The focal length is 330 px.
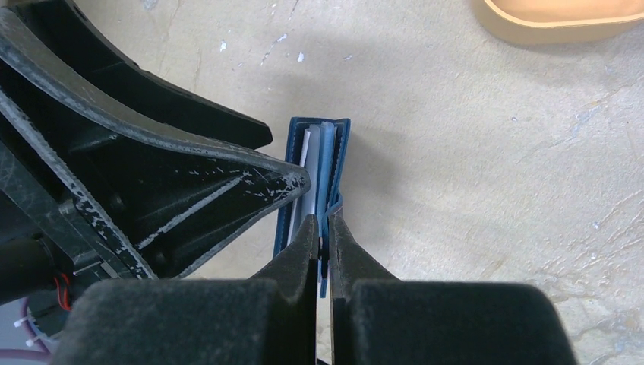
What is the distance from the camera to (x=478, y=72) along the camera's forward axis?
20.7 centimetres

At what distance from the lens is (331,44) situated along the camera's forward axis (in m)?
0.237

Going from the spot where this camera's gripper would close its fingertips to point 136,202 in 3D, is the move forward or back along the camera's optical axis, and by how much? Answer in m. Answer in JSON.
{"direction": "back", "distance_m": 0.024}

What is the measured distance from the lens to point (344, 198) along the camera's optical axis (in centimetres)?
25.0

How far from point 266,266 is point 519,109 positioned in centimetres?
18.9

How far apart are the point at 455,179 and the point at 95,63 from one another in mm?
212

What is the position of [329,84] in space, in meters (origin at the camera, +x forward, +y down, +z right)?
(0.241, -0.076, 0.001)

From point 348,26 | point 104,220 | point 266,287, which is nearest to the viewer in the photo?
point 266,287

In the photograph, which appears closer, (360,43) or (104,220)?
(104,220)

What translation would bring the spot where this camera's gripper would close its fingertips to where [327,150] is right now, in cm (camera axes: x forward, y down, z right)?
(2.2, -3.5, 0.1)

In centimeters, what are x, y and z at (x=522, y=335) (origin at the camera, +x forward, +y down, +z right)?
(3.1, 1.4, 1.9)

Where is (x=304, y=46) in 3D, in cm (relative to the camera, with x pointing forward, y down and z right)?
(24.4, -10.5, -1.7)

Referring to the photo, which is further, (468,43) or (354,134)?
(354,134)

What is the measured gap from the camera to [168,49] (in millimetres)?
287

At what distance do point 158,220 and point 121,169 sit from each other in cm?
2.4

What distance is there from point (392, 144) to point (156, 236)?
0.160 m

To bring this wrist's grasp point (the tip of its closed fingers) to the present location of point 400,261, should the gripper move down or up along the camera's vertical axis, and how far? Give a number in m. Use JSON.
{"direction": "down", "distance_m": 0.038}

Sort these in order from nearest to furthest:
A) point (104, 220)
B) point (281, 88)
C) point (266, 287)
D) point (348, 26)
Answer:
point (266, 287) < point (104, 220) < point (348, 26) < point (281, 88)

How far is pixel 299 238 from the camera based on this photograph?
11.2 centimetres

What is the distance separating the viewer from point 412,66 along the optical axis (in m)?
0.220

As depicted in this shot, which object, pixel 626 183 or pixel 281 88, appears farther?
pixel 281 88

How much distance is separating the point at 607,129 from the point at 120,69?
265mm

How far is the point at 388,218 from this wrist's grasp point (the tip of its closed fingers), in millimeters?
101

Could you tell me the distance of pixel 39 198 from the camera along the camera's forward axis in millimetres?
106

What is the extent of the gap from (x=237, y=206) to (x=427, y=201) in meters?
0.137

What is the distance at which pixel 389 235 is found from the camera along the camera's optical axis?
0.241 metres

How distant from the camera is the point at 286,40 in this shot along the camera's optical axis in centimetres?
24.8
